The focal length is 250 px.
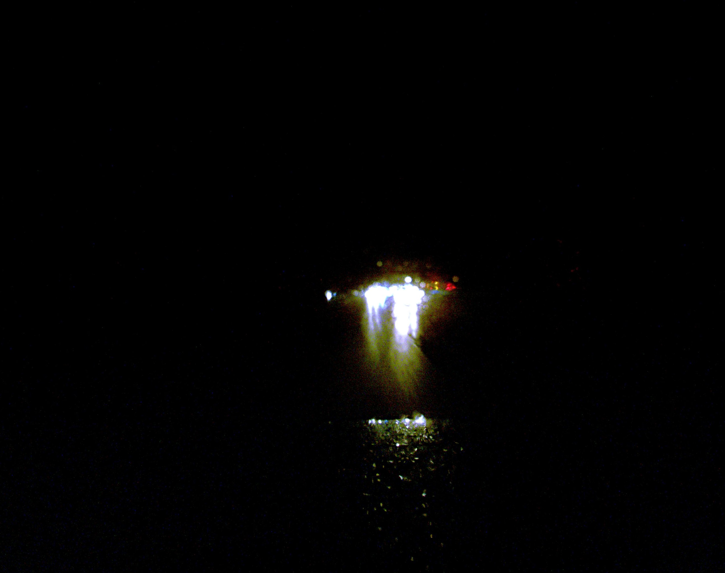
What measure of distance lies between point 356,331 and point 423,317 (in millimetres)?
5045

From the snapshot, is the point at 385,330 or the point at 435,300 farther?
the point at 435,300

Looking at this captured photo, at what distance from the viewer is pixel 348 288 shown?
52.3 m

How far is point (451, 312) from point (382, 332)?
26.8ft

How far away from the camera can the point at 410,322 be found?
11681mm

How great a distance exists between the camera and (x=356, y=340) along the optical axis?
8.12 metres

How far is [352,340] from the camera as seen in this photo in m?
8.12

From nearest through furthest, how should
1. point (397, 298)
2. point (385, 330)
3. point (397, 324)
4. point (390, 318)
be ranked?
point (385, 330) < point (397, 324) < point (390, 318) < point (397, 298)

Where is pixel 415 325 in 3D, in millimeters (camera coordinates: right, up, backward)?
(2175, -1533, -10700)

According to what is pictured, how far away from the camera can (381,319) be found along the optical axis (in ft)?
43.6

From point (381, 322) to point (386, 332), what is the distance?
266cm

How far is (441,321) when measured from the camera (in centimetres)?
1186

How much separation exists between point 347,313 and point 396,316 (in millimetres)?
3465

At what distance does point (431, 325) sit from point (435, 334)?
1884 millimetres

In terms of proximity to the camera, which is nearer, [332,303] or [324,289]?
[332,303]

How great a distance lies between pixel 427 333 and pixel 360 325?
3340 mm

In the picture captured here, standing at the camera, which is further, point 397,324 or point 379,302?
point 379,302

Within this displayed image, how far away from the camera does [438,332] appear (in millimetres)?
9145

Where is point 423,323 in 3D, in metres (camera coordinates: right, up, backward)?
(2.75, -1.54, -11.72)

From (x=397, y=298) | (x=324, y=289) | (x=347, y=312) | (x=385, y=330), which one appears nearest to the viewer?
(x=385, y=330)

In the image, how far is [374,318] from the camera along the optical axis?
1343 centimetres

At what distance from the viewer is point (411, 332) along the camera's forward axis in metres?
9.10

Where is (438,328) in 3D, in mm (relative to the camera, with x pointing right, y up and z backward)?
(2944, -1522, -10022)
